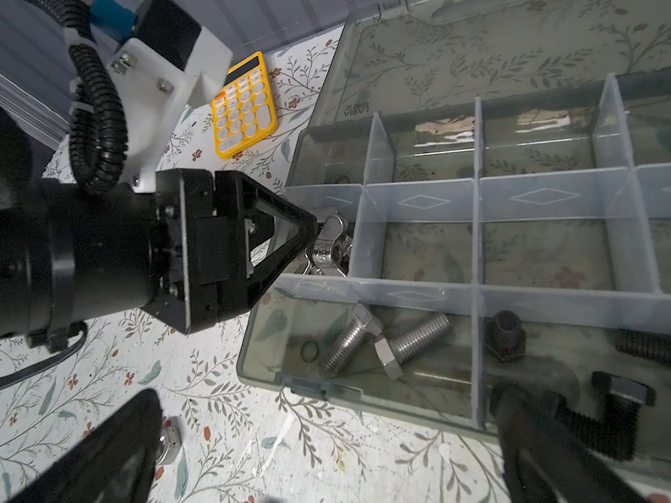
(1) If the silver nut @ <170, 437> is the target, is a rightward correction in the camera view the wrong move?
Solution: yes
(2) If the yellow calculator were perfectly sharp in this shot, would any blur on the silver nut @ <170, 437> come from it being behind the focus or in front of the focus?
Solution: in front of the focus
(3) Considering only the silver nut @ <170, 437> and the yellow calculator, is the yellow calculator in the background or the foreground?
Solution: the background
